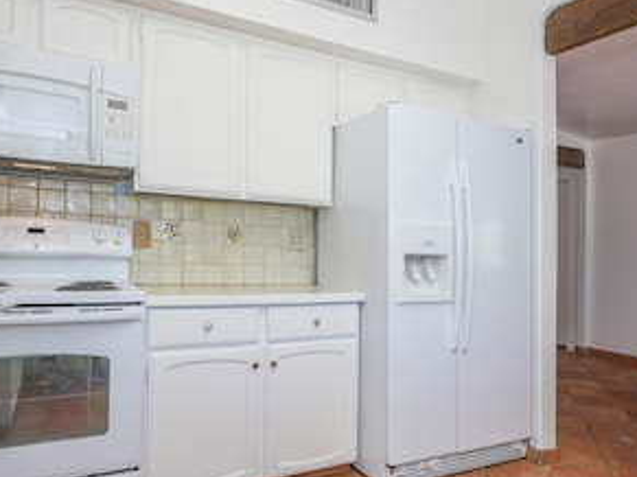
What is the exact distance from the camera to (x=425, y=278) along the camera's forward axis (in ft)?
8.13

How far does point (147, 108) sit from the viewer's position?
92.4 inches

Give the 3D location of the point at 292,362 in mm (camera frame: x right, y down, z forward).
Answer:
(-105, 548, 2347)

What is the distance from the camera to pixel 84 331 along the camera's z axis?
75.4 inches

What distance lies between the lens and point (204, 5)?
7.74ft

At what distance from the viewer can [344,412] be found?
8.05ft

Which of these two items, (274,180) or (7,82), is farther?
(274,180)

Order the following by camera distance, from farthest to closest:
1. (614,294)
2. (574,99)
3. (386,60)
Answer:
(614,294), (574,99), (386,60)

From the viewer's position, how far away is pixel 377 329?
7.87 feet

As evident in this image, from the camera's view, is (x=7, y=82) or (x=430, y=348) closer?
(x=7, y=82)

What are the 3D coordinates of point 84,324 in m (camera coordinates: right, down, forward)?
(-0.81, 0.30, 1.91)

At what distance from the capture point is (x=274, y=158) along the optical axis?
2.63m

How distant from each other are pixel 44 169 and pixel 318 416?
1599mm

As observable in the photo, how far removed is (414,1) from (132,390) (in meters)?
2.40

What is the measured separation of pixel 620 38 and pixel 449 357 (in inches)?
85.5

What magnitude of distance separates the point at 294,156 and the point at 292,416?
124cm

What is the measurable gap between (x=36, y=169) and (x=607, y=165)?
533 cm

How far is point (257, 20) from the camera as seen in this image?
2.47 metres

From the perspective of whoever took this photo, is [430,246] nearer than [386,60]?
Yes

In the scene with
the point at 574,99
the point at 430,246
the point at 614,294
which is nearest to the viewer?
the point at 430,246

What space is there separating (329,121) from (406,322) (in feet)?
3.65

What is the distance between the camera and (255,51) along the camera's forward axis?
260 cm

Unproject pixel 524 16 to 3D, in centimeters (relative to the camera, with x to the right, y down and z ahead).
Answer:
(113, -120, 284)
